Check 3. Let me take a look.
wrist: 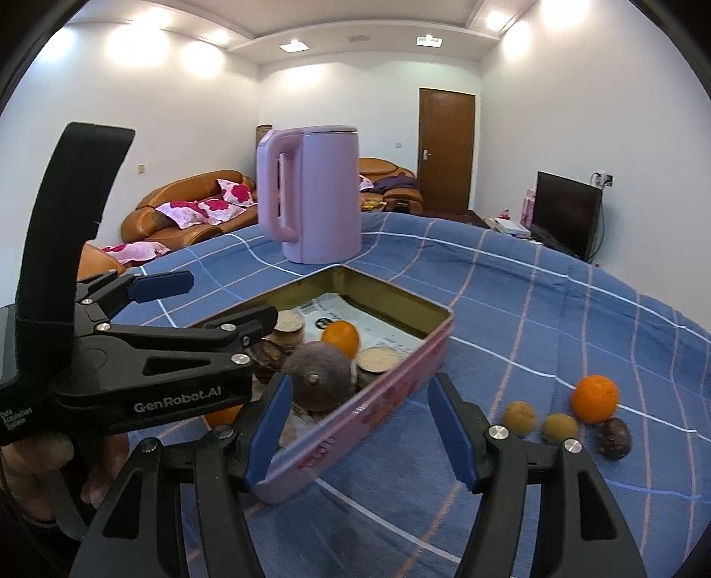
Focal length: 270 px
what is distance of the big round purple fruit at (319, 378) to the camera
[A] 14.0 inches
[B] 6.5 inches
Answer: B
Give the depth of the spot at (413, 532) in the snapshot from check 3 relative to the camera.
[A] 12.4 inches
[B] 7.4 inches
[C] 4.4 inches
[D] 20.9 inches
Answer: C
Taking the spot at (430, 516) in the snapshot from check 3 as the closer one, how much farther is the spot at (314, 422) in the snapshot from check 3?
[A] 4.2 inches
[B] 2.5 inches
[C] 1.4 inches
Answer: B
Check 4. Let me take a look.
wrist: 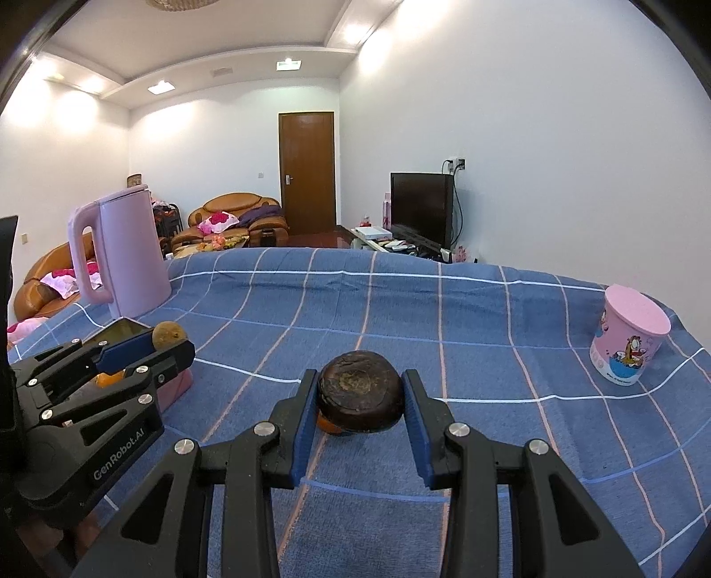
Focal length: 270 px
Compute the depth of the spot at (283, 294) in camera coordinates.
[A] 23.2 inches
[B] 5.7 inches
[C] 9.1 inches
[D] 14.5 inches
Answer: D
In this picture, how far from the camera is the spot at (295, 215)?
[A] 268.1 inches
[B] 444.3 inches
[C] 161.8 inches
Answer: C
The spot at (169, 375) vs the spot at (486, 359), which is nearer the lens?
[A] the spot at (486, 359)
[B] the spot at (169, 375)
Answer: B
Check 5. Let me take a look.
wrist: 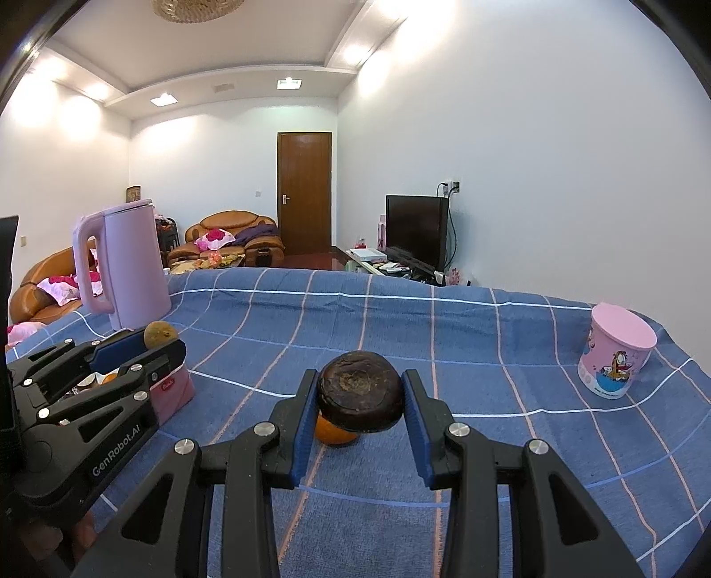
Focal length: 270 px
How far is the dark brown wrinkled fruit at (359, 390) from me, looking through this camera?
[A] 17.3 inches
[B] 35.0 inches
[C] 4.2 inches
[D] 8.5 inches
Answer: C
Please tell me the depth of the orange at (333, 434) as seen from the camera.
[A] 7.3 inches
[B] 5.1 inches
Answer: A
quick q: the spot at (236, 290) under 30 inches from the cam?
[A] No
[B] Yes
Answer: B
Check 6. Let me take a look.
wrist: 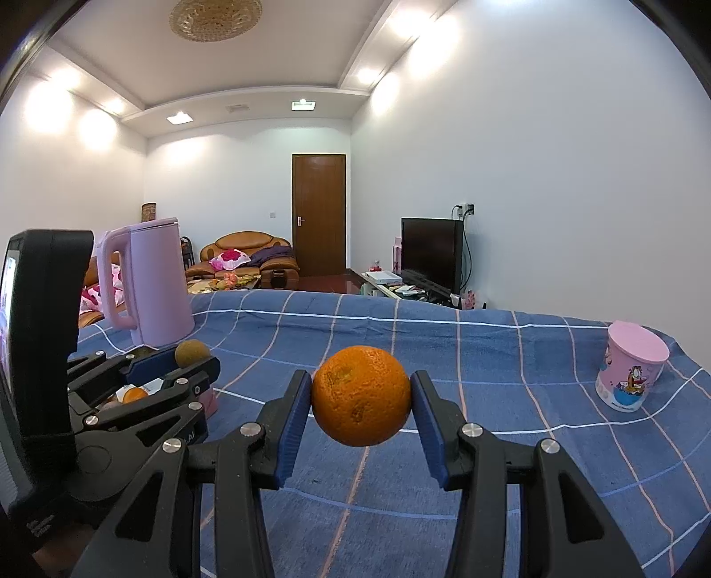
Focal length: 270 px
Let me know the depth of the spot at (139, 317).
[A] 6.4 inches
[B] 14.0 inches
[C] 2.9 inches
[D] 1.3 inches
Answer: B
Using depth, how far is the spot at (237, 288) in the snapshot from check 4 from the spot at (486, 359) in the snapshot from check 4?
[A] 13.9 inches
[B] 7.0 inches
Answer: A
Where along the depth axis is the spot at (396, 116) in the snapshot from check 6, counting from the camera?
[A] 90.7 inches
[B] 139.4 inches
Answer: A
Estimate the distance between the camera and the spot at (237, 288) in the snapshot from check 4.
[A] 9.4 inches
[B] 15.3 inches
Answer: B
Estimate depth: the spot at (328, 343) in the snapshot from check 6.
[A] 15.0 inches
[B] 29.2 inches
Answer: A
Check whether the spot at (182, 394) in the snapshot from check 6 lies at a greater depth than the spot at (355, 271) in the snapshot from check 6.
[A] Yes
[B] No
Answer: B
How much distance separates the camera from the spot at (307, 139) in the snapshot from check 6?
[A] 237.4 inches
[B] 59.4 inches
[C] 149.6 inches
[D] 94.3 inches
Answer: C
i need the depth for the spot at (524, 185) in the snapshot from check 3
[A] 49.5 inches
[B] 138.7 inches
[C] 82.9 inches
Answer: C
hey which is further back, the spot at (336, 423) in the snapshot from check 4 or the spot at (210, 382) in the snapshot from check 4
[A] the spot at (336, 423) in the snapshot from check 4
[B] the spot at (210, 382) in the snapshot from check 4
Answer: B
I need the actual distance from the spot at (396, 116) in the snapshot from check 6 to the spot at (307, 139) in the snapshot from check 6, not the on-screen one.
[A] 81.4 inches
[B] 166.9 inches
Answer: A
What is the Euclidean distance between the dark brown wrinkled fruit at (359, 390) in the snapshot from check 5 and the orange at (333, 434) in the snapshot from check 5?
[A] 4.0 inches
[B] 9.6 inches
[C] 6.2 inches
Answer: A
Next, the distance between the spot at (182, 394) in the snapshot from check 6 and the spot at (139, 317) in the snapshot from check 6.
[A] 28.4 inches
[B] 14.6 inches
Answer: B
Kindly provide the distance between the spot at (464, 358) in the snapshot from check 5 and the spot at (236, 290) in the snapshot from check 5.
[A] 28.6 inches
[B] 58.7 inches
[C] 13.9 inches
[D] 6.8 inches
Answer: C
